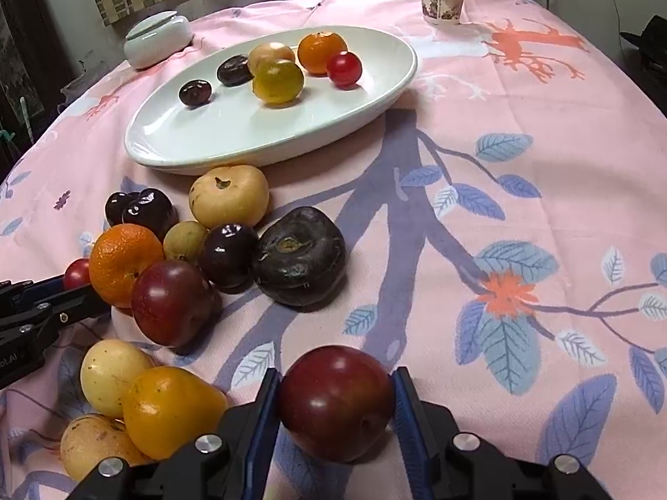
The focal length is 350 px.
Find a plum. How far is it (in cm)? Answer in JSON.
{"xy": [334, 400], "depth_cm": 10.1}
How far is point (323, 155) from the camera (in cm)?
21.5
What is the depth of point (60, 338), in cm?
16.9
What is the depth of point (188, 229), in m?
0.169
